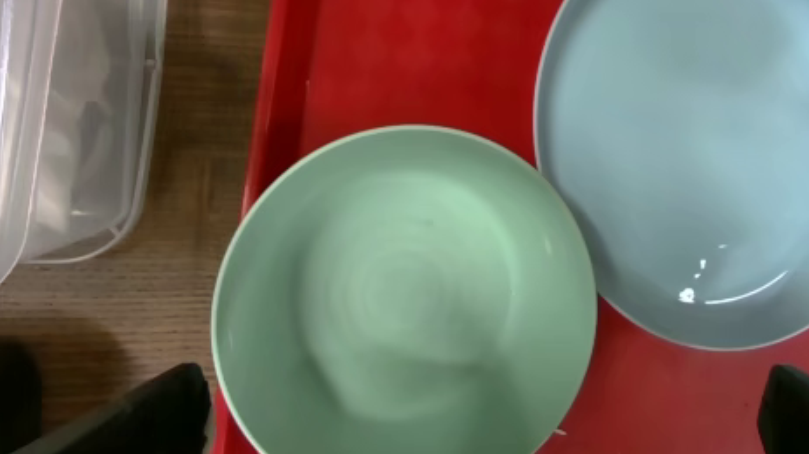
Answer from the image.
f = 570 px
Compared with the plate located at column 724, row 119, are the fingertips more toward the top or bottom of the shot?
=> bottom
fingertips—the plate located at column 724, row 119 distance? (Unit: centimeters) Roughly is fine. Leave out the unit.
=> 21
